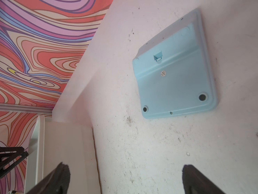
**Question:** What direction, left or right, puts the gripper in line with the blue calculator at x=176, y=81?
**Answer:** right

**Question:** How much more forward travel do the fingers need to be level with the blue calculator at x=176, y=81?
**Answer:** 0.111 m

